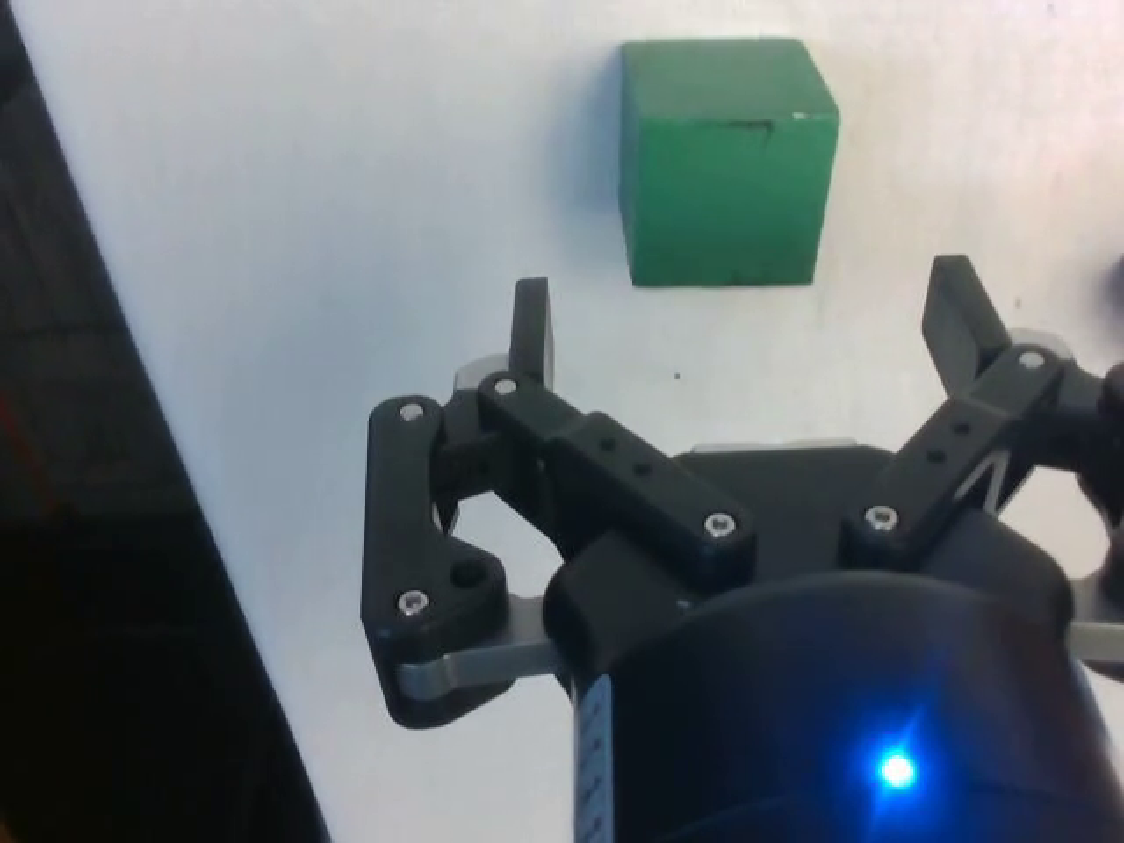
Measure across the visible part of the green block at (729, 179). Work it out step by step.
Real size: about 6.8 cm
Opposite edges: (729, 39), (729, 285)
Size in pixels = 285 - 39 = 246 px
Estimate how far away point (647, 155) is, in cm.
26.1
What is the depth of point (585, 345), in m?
0.361
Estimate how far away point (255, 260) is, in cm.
33.6
